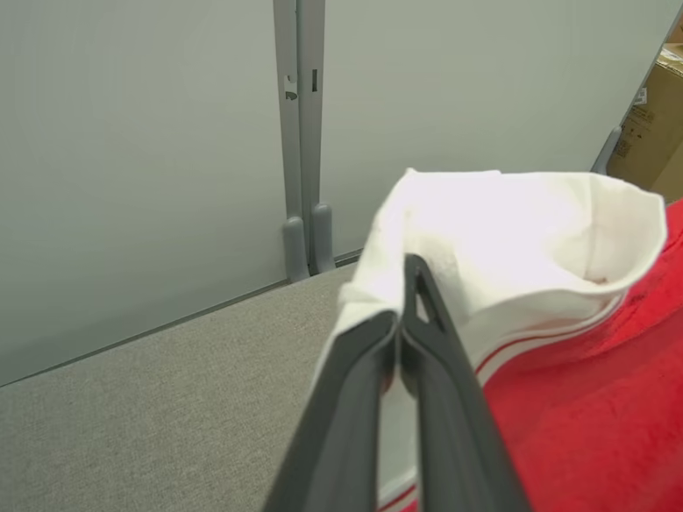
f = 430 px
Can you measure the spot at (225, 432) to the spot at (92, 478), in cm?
9.8cm
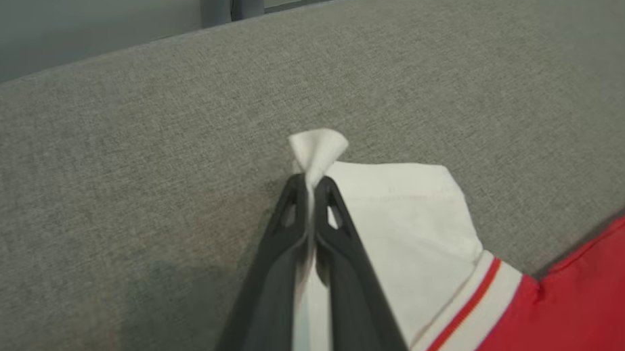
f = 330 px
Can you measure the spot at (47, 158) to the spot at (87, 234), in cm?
3.8cm
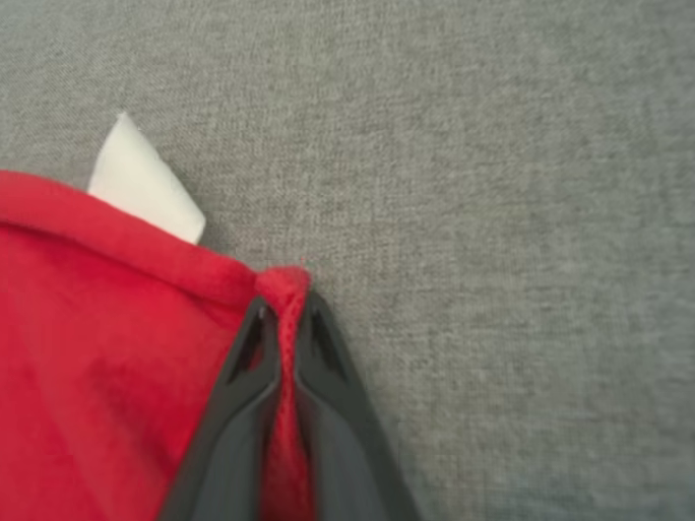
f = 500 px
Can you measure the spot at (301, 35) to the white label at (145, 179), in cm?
5.4cm
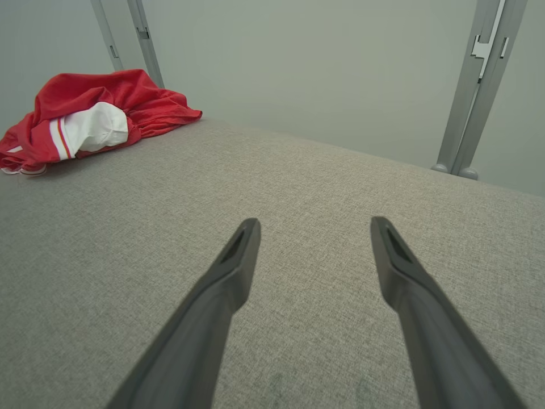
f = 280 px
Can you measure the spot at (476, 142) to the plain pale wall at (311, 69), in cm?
37.9cm
